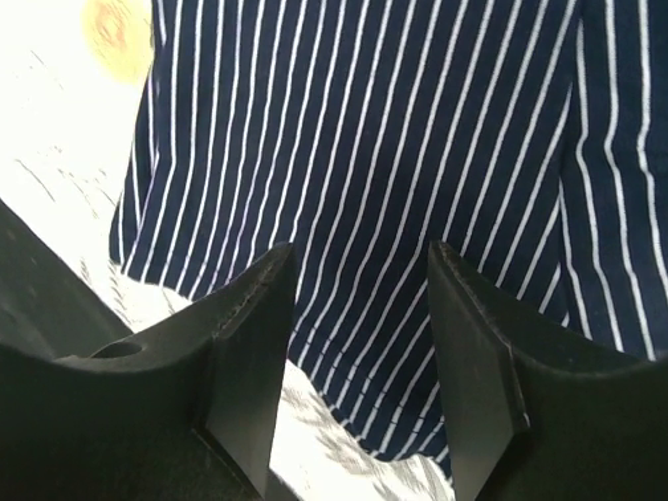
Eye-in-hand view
> How far should the hand move laterally to line up with the striped cloth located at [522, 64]? [centimeters] Round it. Leave out the unit. Count right as positive.
+4
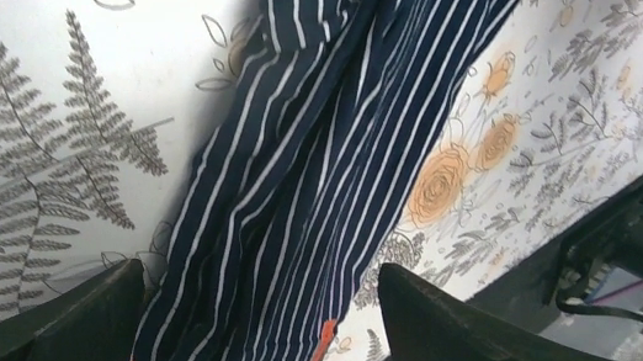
> How far should the hand move laterally to line up with the striped cloth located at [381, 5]? [centimeters] Round it. Leave out the unit. Positive means right.
+3
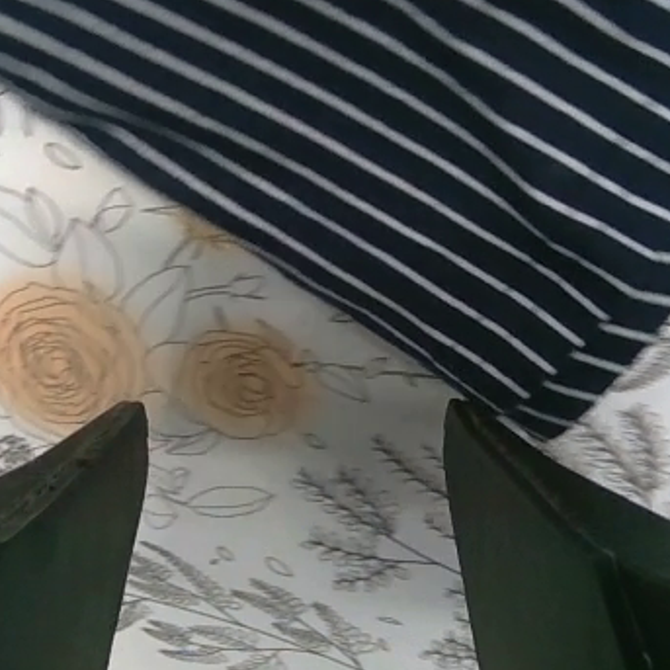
> How far should the hand move laterally to line up with the striped cloth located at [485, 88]? [centimeters] Round it. Leave out the unit. Count right as positive.
+3
